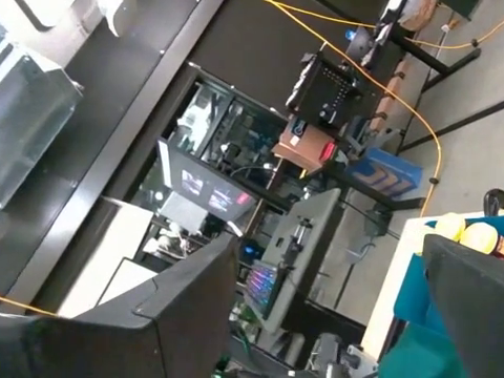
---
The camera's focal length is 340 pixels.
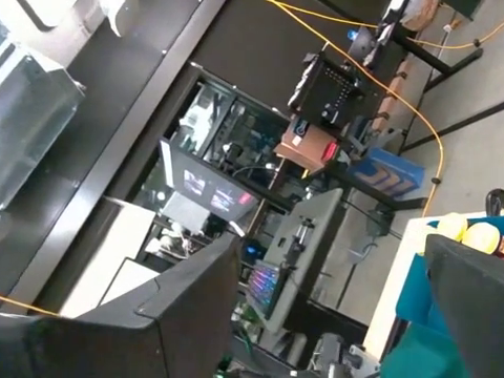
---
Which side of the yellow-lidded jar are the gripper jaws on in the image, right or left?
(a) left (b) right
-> a
